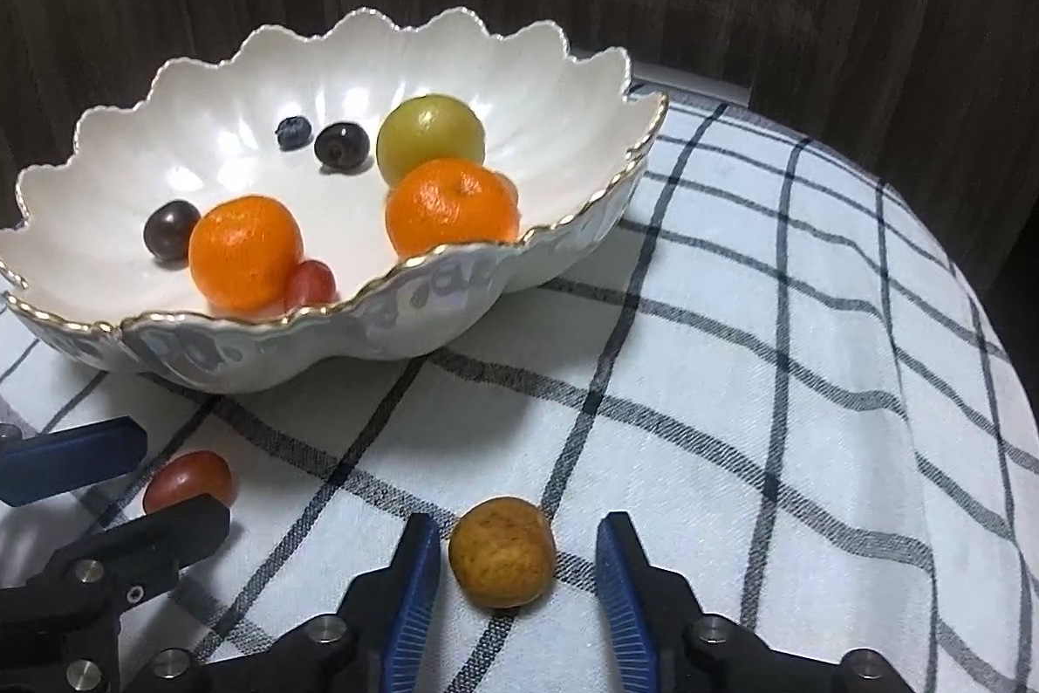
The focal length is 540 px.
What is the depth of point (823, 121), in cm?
52.3
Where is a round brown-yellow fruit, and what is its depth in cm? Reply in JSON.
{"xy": [502, 552], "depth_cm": 11.4}
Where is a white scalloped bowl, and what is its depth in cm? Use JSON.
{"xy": [439, 305], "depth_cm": 12.2}
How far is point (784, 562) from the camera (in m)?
0.128
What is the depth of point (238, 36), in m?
0.713
